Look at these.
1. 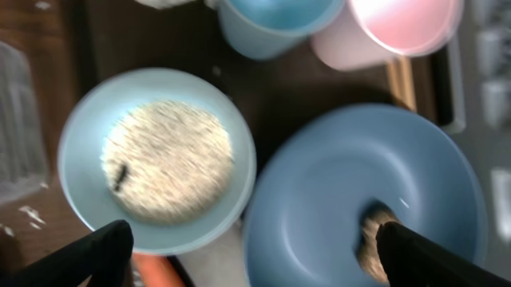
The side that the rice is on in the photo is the left.
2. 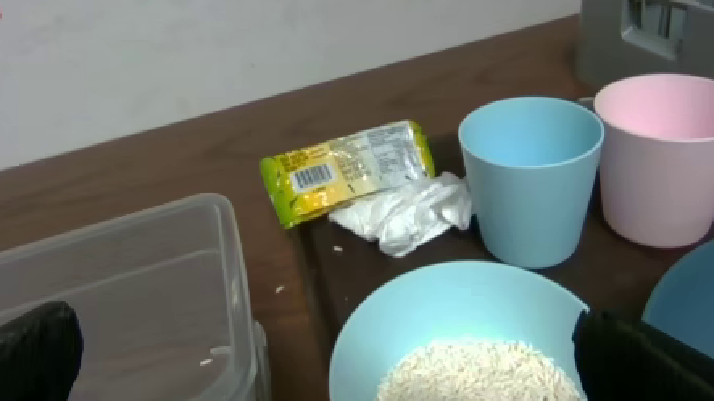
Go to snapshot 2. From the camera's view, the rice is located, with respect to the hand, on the right.
